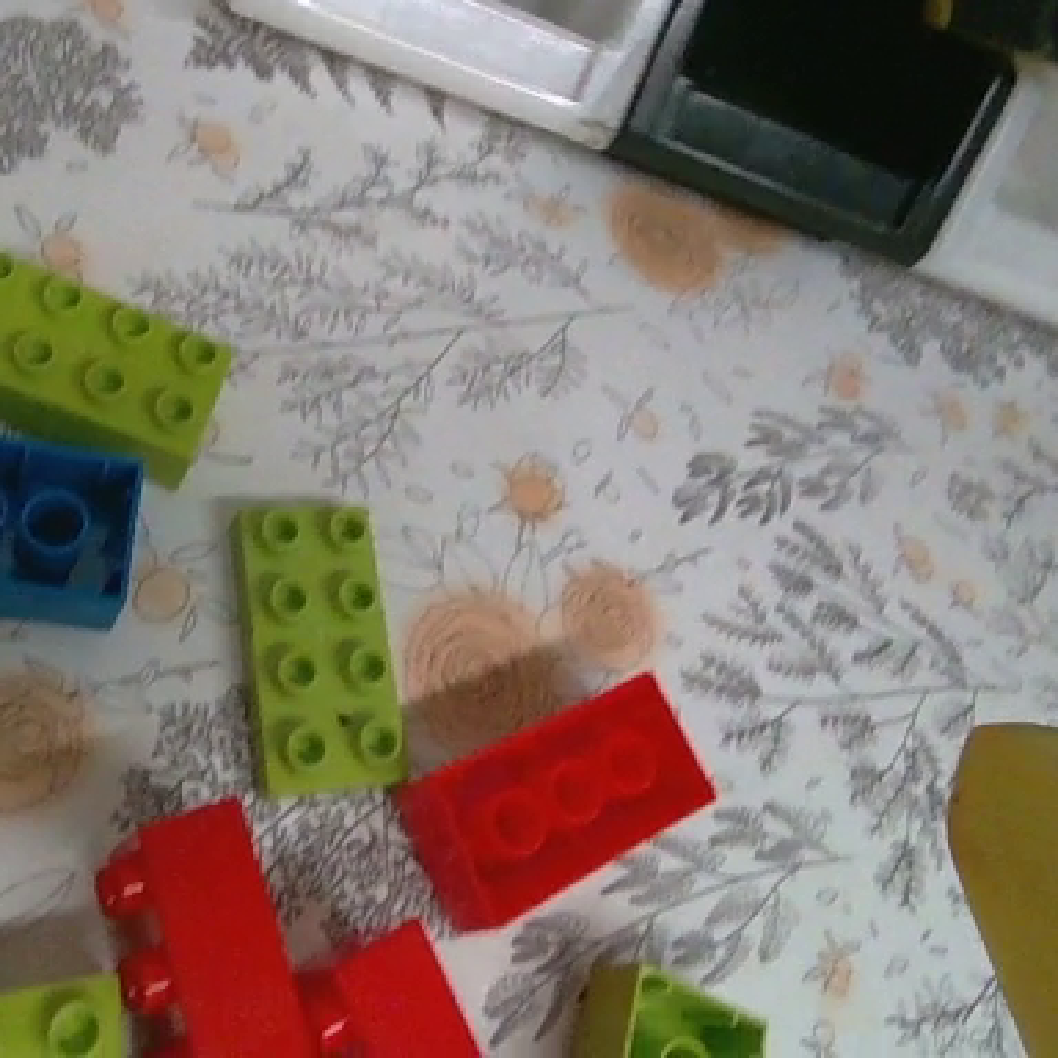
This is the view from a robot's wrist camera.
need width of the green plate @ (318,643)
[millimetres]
Probably around 33 millimetres.
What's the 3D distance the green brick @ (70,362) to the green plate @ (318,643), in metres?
Estimated: 0.082 metres.
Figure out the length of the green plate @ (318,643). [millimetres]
63 millimetres, roughly.
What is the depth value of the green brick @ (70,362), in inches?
That's 9.2 inches.
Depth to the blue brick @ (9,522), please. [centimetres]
The blue brick @ (9,522) sits about 22.0 centimetres away.
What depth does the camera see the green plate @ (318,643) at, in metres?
About 0.235 metres from the camera.
